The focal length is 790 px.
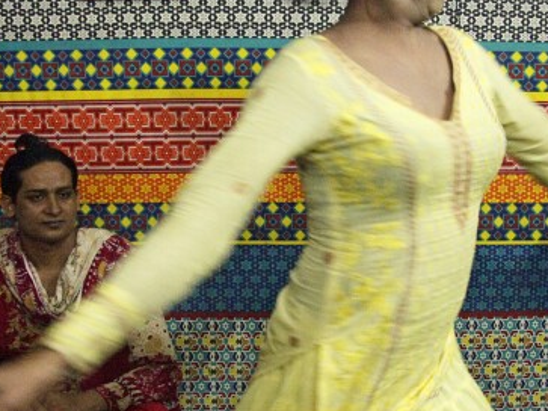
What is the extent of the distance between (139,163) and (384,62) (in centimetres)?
136

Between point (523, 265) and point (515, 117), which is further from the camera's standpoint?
point (523, 265)

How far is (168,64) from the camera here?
2460mm

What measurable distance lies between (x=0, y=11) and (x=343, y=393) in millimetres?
1719

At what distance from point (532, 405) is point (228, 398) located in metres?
1.04

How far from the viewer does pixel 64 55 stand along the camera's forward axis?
2456mm

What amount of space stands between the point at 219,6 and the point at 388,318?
1.43 m

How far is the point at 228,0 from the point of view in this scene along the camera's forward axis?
2440 millimetres

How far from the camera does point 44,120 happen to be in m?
2.50

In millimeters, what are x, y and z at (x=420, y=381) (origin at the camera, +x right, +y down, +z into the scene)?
(258, 310, 1397)

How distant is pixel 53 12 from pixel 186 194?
1532mm

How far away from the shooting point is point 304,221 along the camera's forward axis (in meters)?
2.56

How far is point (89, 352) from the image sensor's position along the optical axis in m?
1.00

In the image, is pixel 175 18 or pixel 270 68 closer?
pixel 270 68

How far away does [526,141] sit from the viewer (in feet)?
4.97

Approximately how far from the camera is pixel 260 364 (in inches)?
56.5

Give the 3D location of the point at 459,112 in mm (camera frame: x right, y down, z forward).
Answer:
(306, -153, 1308)

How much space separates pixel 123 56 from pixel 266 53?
44cm

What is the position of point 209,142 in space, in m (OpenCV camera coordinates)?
(-0.21, -0.20, 2.52)

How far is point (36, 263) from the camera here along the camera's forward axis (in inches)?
85.6

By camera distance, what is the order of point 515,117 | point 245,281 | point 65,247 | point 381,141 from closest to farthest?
1. point 381,141
2. point 515,117
3. point 65,247
4. point 245,281

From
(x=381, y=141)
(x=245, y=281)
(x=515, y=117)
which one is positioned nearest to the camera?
(x=381, y=141)

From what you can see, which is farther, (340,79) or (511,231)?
(511,231)
